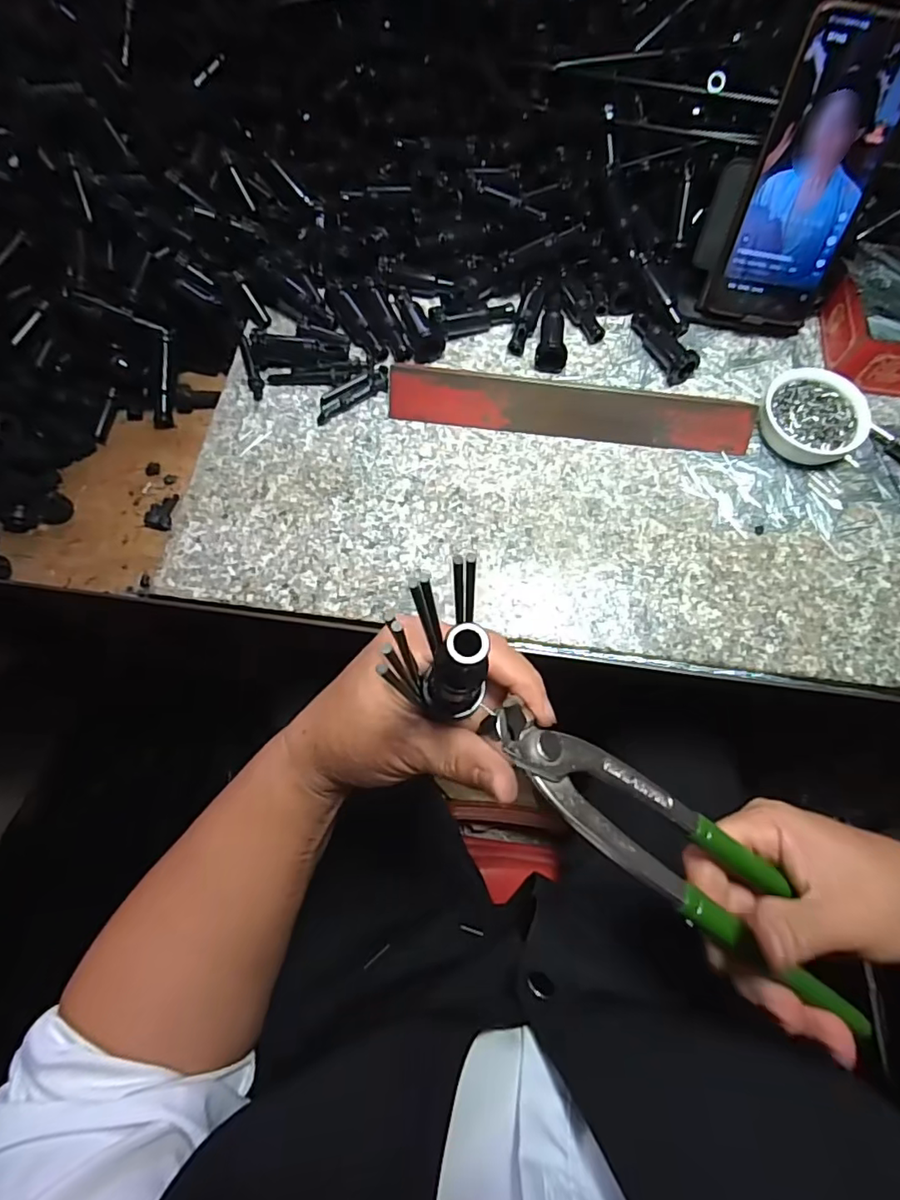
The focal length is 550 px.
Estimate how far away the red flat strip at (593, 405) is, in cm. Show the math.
Opposite edges: (388, 391), (754, 431)
Physical size: about 26.1 cm
Size in the image = sqrt((754 - 388)^2 + (431 - 391)^2) = 368 px
Depth = focal length * physical size / size in the image = 550 * 26.1 / 368 = 39.0 cm
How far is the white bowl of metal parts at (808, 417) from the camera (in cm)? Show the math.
Opposite edges: (757, 417), (871, 417)
Physical size: about 8.2 cm
Size in the image = 871 - 757 = 114 px
Depth = focal length * physical size / size in the image = 550 * 8.2 / 114 = 39.6 cm
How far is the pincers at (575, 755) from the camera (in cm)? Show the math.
Opposite edges: (492, 715), (868, 1038)
Physical size: about 20.2 cm
Size in the image = sqrt((868 - 492)^2 + (1038 - 715)^2) = 496 px
Depth = focal length * physical size / size in the image = 550 * 20.2 / 496 = 22.4 cm
